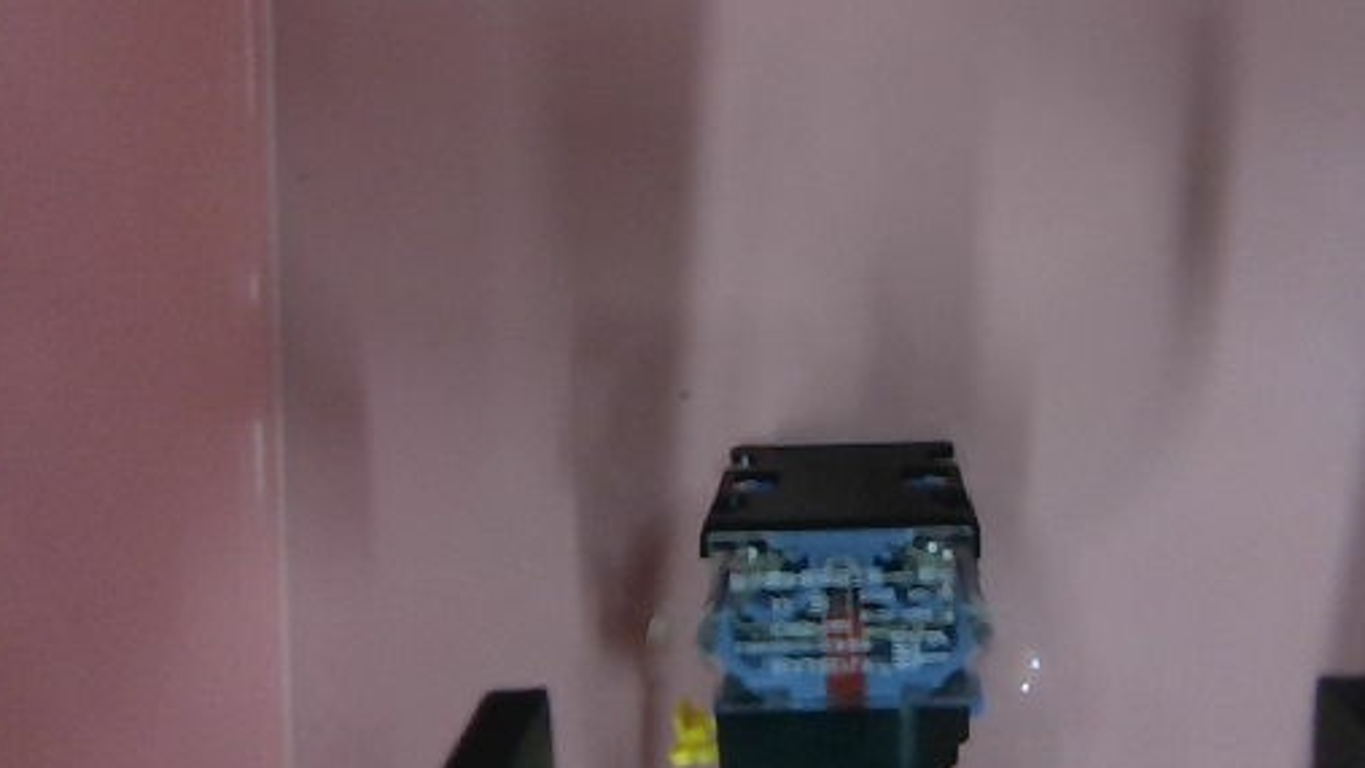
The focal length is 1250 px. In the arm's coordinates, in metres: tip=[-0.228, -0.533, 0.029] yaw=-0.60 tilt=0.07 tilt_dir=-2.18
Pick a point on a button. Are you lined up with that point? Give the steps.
Button: at (846, 621)
Where the gripper would land: (925, 710)
Gap right in the picture ≈ -0.010 m
Gap up in the picture ≈ 0.015 m
Picture right, in the arm's axes = (cos(yaw), sin(yaw)) = (cos(-0.60), sin(-0.60)) = (0.825, -0.565)
Picture up, in the arm's axes = (-sin(yaw), cos(yaw)) = (0.565, 0.825)
Move = gap right × picture right + gap up × picture up = -0.010 × (0.825, -0.565) + 0.015 × (0.565, 0.825) = (0.000, 0.018) m
Goal = tip + move = (-0.228, -0.533) + (0.000, 0.018) = (-0.228, -0.515) m
Length of the move = √(0.000² + 0.018²) = 0.018 m
Lined up (within 0.02 m)? 0.018 < 0.02, so yes
